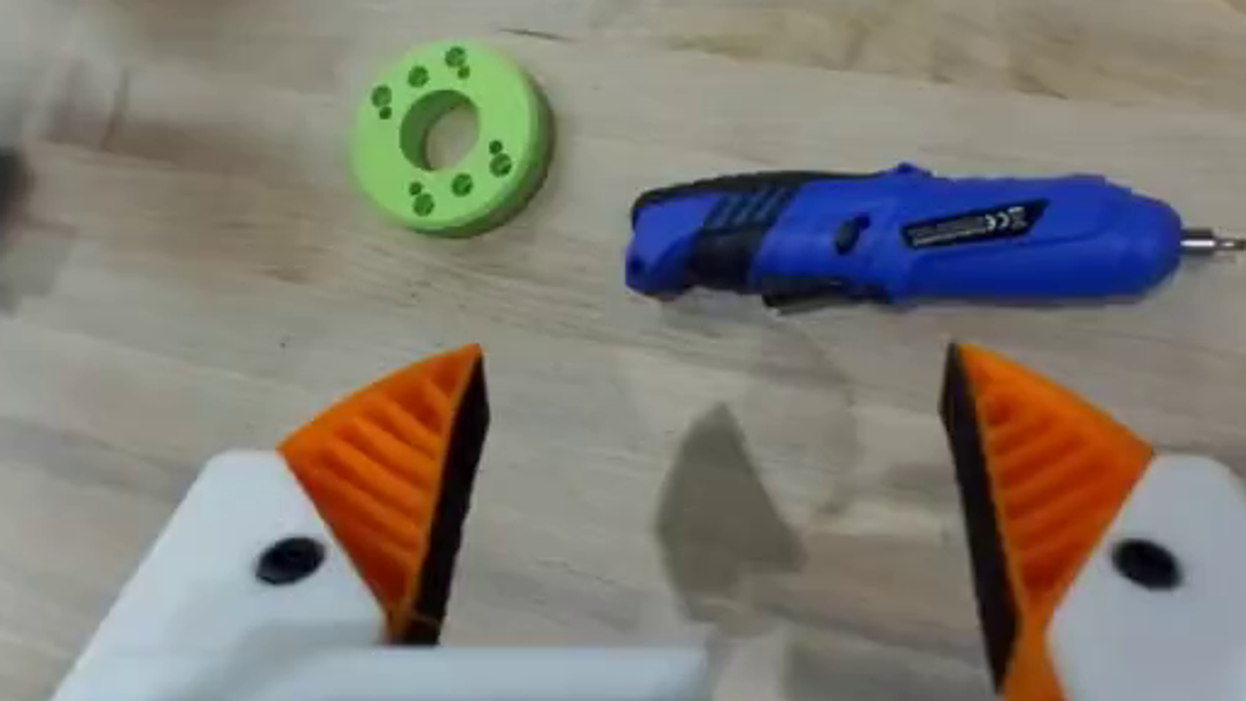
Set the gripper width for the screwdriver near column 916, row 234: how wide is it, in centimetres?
4.5
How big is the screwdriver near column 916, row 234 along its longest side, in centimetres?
20.1
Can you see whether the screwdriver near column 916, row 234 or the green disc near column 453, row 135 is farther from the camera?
green disc
